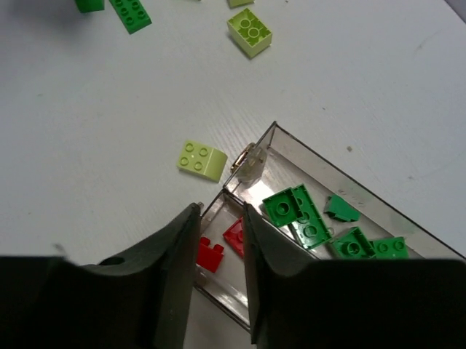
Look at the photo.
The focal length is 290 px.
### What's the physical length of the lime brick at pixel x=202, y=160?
4.9 cm.

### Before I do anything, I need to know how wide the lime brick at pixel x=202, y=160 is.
3.3 cm.

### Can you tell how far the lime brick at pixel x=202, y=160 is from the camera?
30.4 cm.

